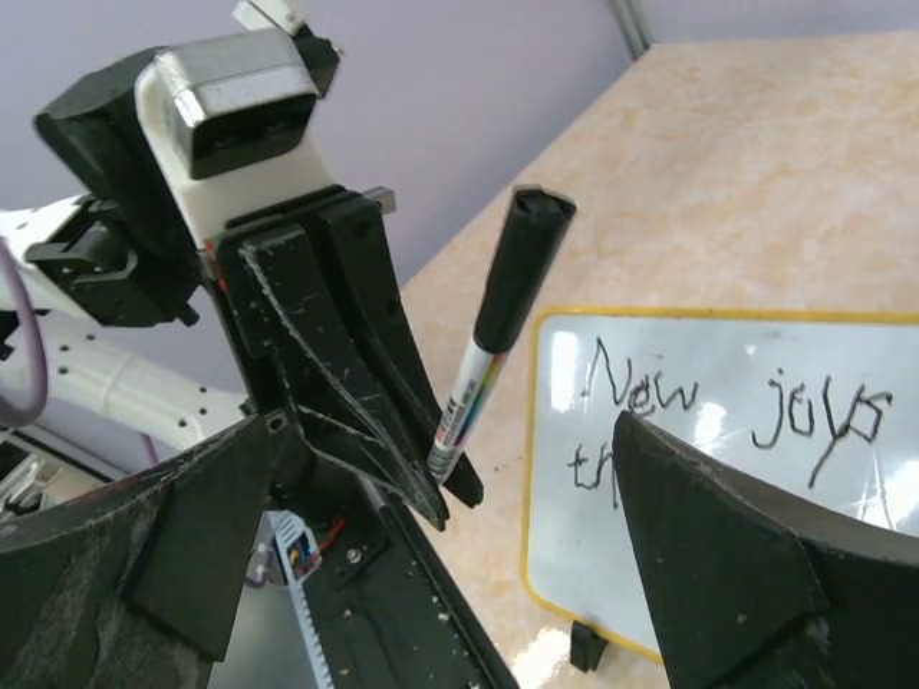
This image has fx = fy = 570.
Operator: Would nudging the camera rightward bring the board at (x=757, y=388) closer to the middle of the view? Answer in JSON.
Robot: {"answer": "yes"}
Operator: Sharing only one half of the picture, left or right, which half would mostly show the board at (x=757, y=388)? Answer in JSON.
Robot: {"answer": "right"}
